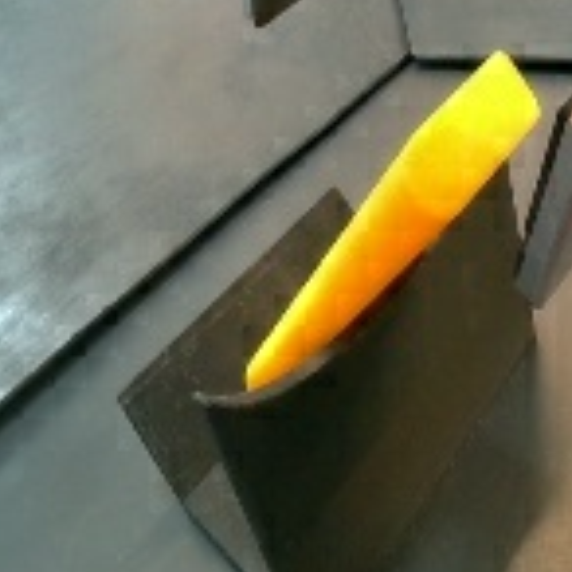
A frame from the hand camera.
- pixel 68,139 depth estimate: 39.7 cm
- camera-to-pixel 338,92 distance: 44.8 cm
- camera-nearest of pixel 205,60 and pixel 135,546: Pixel 135,546
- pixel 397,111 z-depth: 42.0 cm
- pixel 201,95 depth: 42.4 cm
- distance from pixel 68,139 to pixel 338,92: 18.6 cm
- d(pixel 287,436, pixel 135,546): 11.1 cm
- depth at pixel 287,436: 16.0 cm
